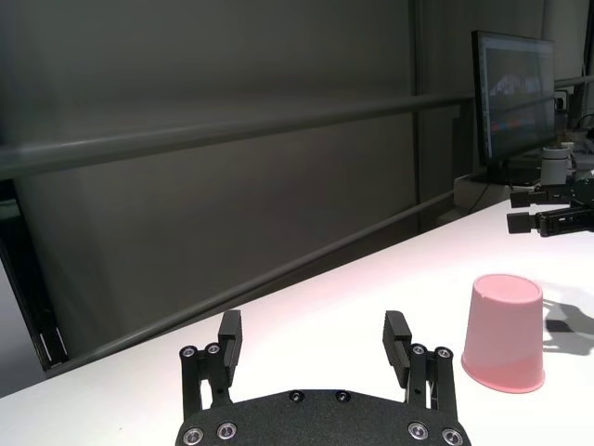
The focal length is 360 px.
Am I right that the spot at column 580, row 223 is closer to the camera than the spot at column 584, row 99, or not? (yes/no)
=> Yes.
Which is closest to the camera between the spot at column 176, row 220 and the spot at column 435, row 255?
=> The spot at column 435, row 255.
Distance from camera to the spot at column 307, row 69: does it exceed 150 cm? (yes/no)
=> No.
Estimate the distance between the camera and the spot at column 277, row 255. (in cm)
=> 112.3 cm.
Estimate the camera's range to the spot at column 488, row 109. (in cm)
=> 102.4 cm.
